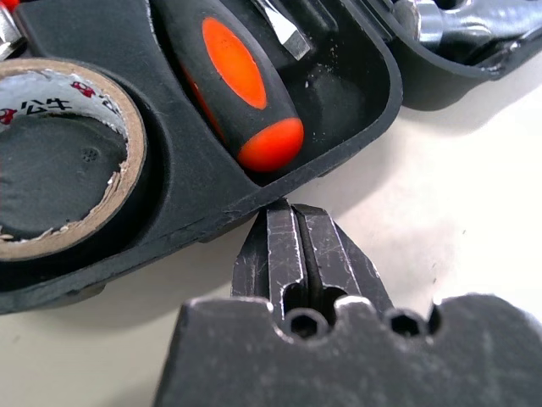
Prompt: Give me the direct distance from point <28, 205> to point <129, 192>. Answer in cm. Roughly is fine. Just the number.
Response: 3

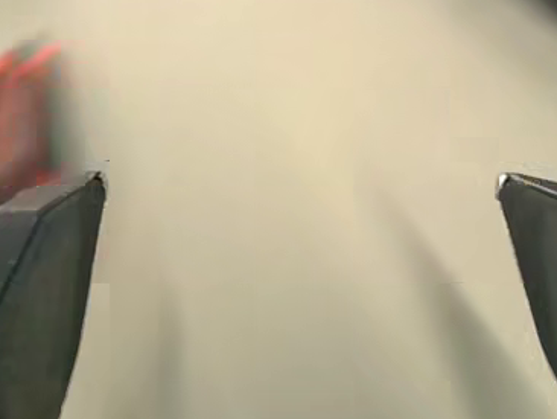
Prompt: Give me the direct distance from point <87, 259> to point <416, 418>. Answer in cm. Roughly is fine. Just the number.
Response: 7

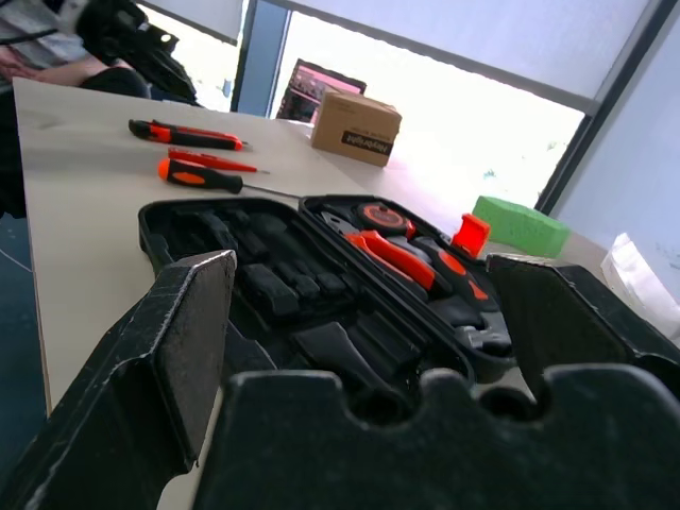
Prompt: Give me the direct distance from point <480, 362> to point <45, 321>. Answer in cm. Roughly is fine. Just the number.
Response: 26

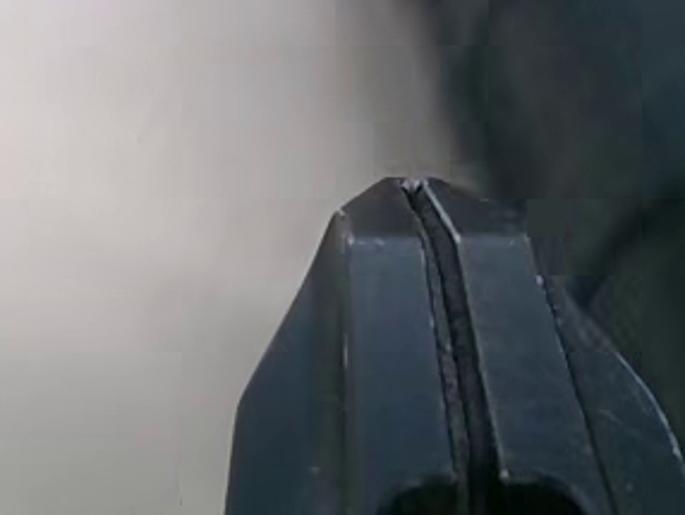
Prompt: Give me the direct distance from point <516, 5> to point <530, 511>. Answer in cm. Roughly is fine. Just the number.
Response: 9

